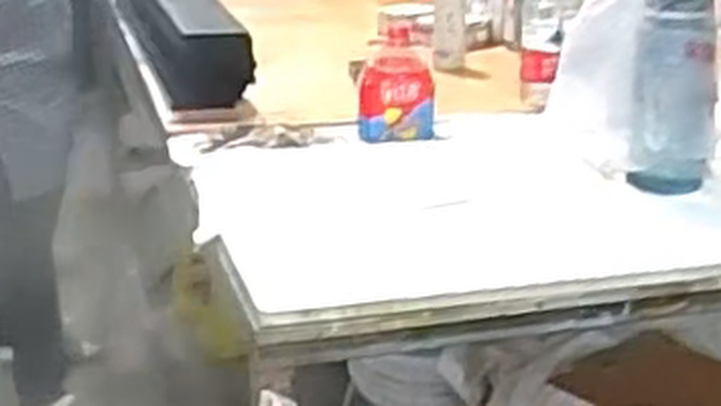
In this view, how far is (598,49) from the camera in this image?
146.0 cm

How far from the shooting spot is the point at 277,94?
185.7 centimetres

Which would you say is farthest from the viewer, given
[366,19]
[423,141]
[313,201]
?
[366,19]

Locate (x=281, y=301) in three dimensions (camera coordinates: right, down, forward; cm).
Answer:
(-7.6, 9.5, 111.5)

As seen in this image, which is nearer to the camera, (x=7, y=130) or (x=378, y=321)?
(x=378, y=321)

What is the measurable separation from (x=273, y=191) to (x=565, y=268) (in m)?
0.39

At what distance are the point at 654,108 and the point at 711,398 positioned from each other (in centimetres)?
42.9

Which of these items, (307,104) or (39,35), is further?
(39,35)

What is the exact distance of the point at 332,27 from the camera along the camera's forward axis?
90.34 inches

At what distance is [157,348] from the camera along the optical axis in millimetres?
2703

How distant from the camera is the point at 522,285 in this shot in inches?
46.72

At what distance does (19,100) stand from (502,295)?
1549 mm

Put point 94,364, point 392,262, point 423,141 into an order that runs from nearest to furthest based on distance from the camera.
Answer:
1. point 392,262
2. point 423,141
3. point 94,364

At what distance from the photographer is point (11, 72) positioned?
7.902 ft

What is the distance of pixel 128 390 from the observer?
2557 mm

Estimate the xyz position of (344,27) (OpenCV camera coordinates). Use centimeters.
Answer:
(-3.2, -34.9, 230.9)

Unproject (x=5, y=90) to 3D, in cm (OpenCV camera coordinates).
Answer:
(-73.7, -23.4, 241.3)

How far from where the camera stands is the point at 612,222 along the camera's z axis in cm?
132.6

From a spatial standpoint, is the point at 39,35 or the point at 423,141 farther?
the point at 39,35

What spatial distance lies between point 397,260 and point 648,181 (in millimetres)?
439

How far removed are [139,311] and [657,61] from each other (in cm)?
174.5

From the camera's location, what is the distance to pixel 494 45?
84.29 inches

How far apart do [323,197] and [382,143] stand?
9.09 inches
